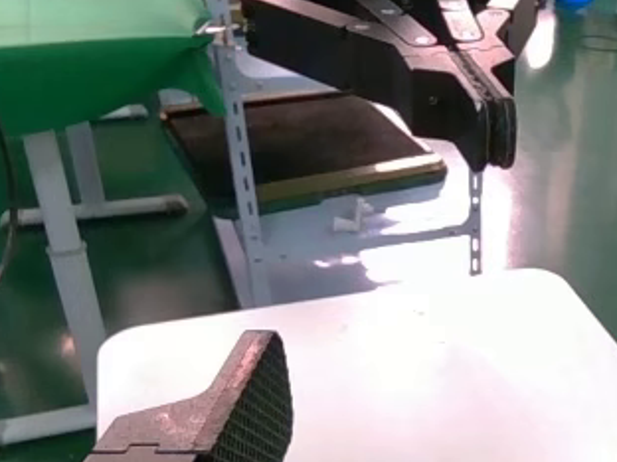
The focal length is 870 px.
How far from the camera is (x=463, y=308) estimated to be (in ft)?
3.317

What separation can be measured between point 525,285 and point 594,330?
122mm

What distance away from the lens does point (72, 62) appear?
4.878 feet

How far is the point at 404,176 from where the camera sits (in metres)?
1.847

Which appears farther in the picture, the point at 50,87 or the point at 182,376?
the point at 50,87

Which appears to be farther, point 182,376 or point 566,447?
point 182,376

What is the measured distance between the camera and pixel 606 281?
2205mm

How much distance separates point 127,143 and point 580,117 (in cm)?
166.6

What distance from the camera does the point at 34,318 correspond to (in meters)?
2.464

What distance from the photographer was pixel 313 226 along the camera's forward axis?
188.3 cm

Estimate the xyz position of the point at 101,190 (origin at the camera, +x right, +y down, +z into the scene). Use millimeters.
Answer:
(-610, -117, 2894)

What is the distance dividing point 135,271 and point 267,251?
0.794m

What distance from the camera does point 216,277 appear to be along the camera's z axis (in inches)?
98.58

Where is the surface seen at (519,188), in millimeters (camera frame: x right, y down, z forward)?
(671, -140, 2712)

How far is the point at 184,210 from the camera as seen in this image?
2.875 meters

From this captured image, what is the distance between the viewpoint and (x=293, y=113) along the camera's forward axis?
2.156 metres

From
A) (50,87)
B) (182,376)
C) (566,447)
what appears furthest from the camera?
(50,87)

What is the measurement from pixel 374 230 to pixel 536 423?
1.091 meters

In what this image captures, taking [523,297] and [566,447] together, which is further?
[523,297]

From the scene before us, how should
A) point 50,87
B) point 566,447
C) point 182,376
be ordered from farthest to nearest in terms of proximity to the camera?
point 50,87 > point 182,376 > point 566,447

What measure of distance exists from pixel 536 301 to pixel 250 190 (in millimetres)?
887

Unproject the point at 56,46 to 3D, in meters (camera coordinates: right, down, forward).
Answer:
(-0.370, -0.279, 1.471)

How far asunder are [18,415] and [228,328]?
1210 mm
